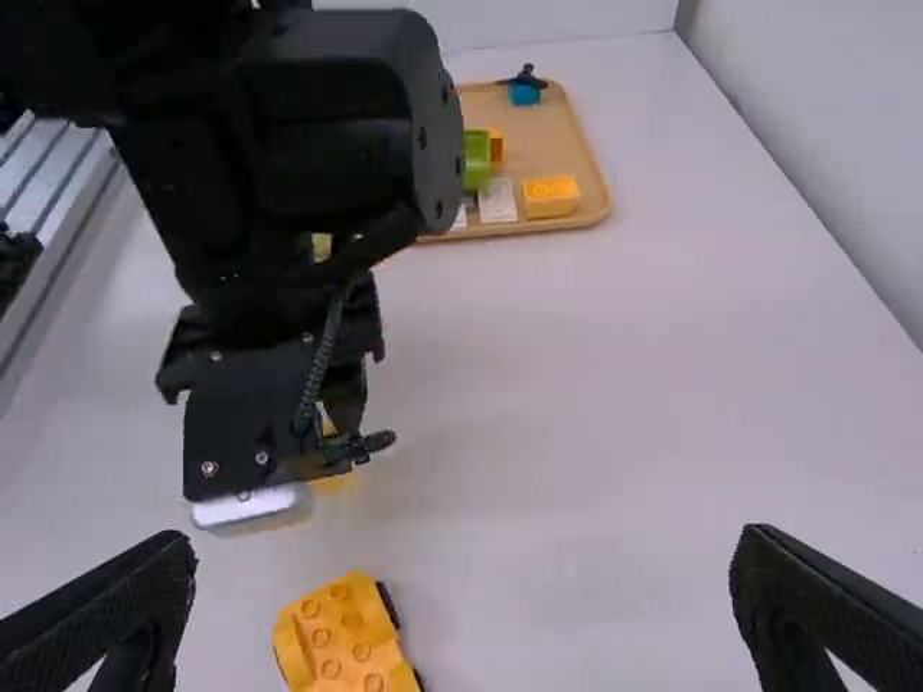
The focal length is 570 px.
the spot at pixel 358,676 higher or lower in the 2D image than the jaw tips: lower
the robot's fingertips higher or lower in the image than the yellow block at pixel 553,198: lower
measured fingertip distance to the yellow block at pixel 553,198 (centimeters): 44.3
